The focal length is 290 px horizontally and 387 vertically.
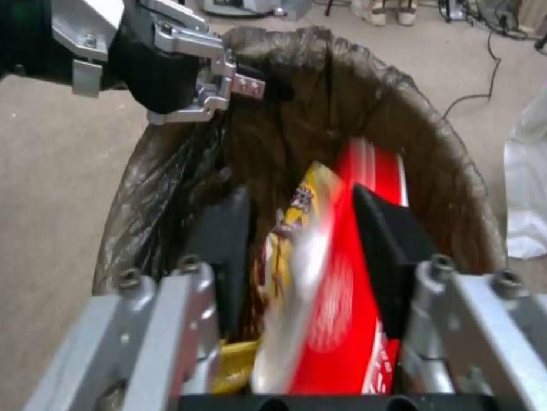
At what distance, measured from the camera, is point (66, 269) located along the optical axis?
0.671m

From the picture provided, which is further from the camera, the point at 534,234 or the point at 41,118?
the point at 41,118

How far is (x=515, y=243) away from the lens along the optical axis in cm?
69.0

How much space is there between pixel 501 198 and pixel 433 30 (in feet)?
3.600

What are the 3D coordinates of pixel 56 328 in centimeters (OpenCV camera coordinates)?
(-45.0, 19.2, 59.0)

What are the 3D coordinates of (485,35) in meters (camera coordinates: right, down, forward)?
(1.172, -0.706, 1.550)

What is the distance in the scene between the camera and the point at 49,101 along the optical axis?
110.9cm

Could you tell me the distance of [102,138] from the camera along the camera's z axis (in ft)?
3.194

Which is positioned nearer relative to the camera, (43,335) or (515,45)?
(43,335)

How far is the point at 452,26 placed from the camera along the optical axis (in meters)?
1.632

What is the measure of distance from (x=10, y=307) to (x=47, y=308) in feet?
0.260

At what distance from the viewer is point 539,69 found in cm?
128.9

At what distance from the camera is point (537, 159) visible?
64.9 centimetres

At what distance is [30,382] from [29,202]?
43.0 cm

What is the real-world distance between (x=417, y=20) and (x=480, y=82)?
617mm

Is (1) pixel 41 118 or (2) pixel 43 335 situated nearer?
(2) pixel 43 335

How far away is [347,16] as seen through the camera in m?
1.714
